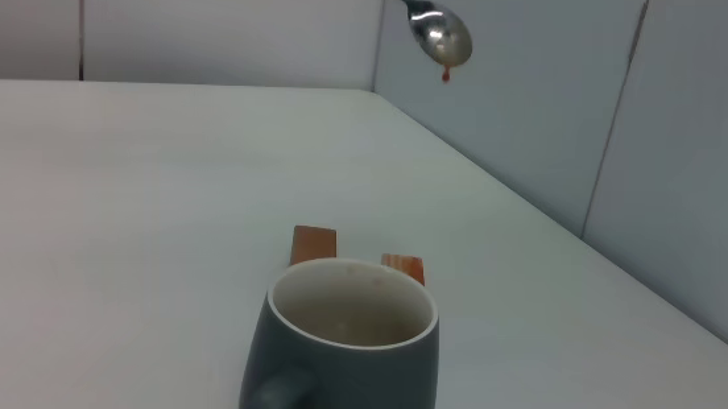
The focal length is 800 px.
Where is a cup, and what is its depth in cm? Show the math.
Location: (346, 404)
Endpoints: (247, 366), (434, 398)
Size in the image = sqrt((434 - 247)^2 + (398 - 366)^2) = 190 px
True size: about 8.7 cm
Depth = focal length * true size / size in the image = 800 * 8.7 / 190 = 36.6 cm
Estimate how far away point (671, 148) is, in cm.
61.6
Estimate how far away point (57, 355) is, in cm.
43.0
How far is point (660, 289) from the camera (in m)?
0.636
